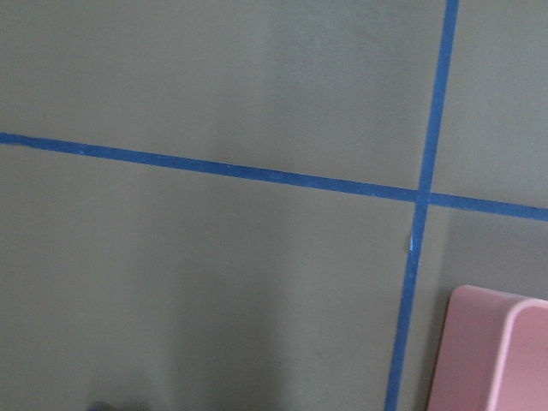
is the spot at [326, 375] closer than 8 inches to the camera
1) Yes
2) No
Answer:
2
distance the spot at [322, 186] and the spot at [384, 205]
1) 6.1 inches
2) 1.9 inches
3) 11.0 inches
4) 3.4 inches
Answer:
2
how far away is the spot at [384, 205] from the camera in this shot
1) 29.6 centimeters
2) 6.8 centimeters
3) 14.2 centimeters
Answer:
1
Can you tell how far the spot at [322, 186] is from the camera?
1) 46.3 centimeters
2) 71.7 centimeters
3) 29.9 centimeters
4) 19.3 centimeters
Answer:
3
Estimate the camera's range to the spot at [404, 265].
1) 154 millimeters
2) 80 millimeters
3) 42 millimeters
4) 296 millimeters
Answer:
4
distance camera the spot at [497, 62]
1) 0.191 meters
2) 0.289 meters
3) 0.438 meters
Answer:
2
